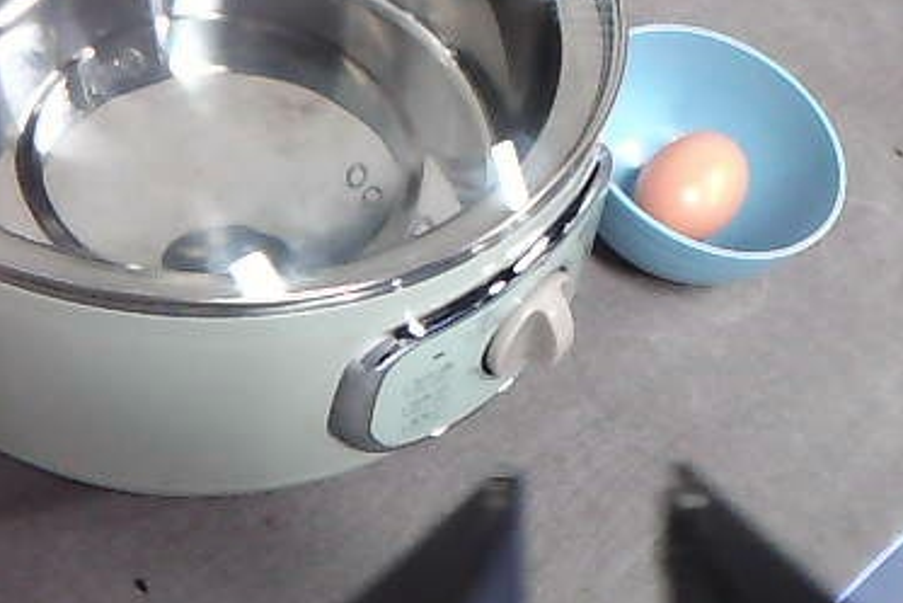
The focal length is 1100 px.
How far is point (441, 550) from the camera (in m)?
0.11
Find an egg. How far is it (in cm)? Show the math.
Pixel: (691, 180)
Edges: (662, 149), (732, 219)
Apparent span = √((732 - 662)² + (219 - 149)²) = 99 px
True span ≈ 4.3 cm
Distance = focal length · true span / apparent span = 1100 · 4.3 / 99 = 47.8 cm
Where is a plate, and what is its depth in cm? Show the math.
Pixel: (797, 221)
Edges: (717, 283), (734, 39)
Apparent span = √((734 - 717)² + (283 - 39)²) = 245 px
True span ≈ 10.7 cm
Distance = focal length · true span / apparent span = 1100 · 10.7 / 245 = 48.0 cm
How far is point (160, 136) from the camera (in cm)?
38.7
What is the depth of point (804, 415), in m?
0.45
